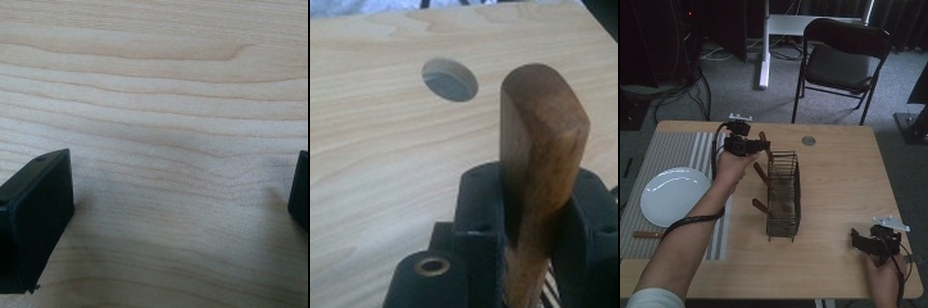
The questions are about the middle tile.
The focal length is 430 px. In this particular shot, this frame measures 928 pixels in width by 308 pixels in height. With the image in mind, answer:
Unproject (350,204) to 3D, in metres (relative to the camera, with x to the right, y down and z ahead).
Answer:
(-0.071, 0.032, 0.268)

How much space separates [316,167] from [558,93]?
0.23 m

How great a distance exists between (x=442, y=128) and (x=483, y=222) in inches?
10.07

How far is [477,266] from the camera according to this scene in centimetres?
7.6

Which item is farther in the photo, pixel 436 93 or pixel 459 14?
pixel 459 14

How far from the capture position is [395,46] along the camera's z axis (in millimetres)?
367

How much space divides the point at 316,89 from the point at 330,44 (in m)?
0.05

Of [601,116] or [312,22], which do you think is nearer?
[312,22]

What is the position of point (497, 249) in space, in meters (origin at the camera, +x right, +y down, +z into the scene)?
(0.006, 0.018, 0.076)

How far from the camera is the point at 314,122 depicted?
11.62 inches

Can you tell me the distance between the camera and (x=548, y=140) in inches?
2.96

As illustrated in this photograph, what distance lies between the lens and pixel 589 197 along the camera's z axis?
8.7cm

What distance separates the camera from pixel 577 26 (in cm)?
49.6

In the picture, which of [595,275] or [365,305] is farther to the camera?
[365,305]

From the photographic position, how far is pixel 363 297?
0.24 metres

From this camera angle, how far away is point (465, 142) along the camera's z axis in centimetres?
33.3

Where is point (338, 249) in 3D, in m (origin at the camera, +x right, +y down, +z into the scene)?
(-0.073, 0.056, 0.249)

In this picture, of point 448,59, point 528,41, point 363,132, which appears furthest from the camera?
point 528,41

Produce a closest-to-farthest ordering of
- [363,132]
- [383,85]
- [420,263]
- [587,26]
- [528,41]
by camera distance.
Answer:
[420,263], [363,132], [383,85], [528,41], [587,26]

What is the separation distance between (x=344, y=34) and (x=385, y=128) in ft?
0.31

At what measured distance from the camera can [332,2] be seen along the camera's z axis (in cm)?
128.5

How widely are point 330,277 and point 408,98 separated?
15.3 cm

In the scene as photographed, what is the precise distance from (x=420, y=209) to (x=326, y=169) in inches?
2.56
